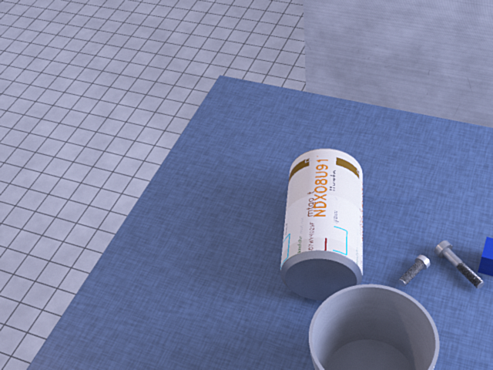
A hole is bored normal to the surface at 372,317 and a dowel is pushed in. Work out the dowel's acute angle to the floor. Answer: roughly 9 deg
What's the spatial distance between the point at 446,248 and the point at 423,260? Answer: roughly 25 millimeters
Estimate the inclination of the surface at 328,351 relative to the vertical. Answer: roughly 11 deg
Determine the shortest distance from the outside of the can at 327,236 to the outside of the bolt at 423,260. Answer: roughly 36 millimeters
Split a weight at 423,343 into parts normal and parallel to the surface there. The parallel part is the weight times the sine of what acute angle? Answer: roughly 82 deg
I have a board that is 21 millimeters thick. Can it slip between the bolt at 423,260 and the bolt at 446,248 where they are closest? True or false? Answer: false
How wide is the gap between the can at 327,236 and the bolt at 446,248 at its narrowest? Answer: roughly 65 millimeters
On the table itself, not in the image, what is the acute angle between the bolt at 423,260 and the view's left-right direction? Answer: roughly 44 deg
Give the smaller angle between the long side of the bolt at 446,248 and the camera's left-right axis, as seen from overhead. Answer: roughly 59 deg
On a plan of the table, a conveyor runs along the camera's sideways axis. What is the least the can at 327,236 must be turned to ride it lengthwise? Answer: roughly 84 deg
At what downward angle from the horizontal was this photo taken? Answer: roughly 47 deg
